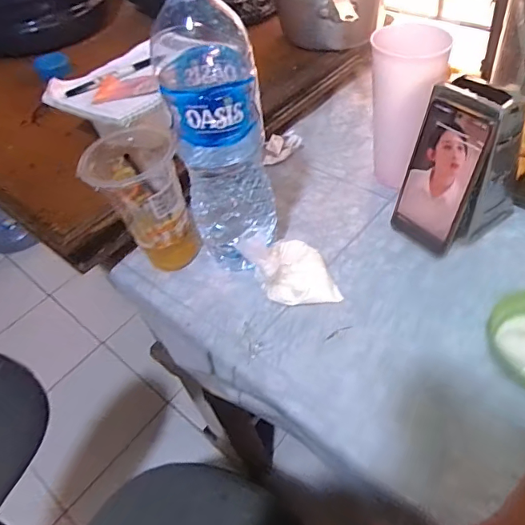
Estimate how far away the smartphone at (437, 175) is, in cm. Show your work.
Opposite edges: (469, 109), (422, 246)
Actual span parallel to the image plane ≈ 15.9 cm
Span in pixels = √((469 − 422)² + (246 − 109)²) = 145 px
Focal length ≈ 460 px
Depth = focal length × actual span ÷ span in pixels = 460 × 15.9 ÷ 145 = 50.4 cm
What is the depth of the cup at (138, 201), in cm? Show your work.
Opposite edges: (99, 138), (197, 254)
Actual span parallel to the image plane ≈ 16.7 cm
Span in pixels = √((197 − 99)² + (254 − 138)²) = 152 px
Depth = focal length × actual span ÷ span in pixels = 460 × 16.7 ÷ 152 = 50.5 cm
